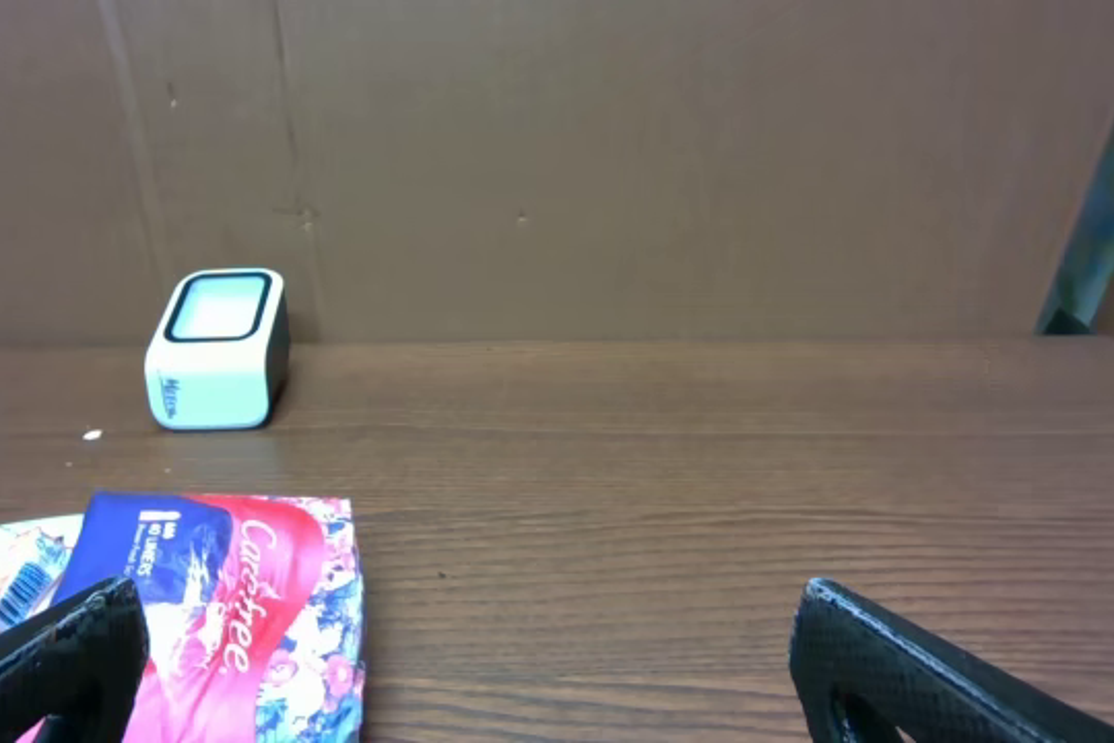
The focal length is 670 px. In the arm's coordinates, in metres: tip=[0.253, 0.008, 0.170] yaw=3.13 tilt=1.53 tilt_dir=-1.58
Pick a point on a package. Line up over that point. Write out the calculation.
Package: at (238, 564)
Where the gripper would land: below the image
Gap right in the image ≈ -0.097 m
Gap up in the image ≈ 0.138 m
Image right, in the arm's axes = (cos(yaw), sin(yaw)) = (cos(3.13), sin(3.13)) = (-1.000, 0.012)
Image up, in the arm's axes = (-sin(yaw), cos(yaw)) = (-0.012, -1.000)
Move = gap right × image right + gap up × image up = -0.097 × (-1.000, 0.012) + 0.138 × (-0.012, -1.000) = (0.095, -0.139) m
New position = tip + move = (0.253, 0.008) + (0.095, -0.139) = (0.348, -0.131) m
Distance to move = √(0.095² + (-0.139)²) = 0.168 m
Lined up already (within 0.02 m)? 0.168 ≥ 0.02, so no
